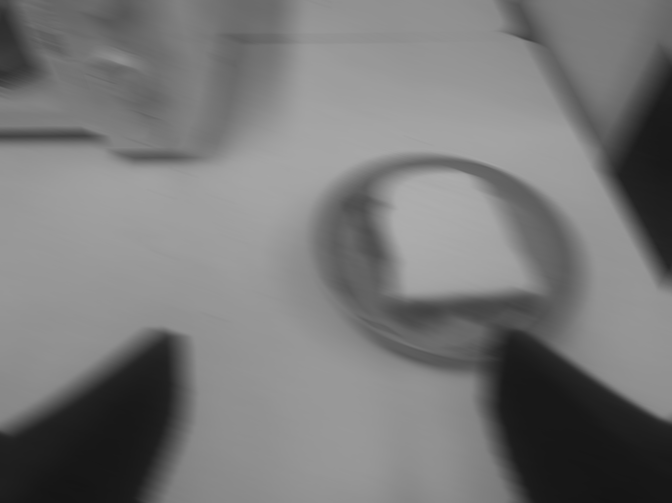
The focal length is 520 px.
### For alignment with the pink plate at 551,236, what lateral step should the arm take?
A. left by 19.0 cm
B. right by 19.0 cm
B.

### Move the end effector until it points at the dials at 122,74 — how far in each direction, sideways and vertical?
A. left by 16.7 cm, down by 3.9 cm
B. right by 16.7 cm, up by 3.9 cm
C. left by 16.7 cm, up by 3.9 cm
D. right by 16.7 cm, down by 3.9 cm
C.

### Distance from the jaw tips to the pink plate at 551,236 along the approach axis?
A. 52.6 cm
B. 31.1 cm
B.

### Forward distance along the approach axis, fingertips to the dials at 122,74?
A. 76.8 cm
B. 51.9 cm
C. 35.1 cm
C.

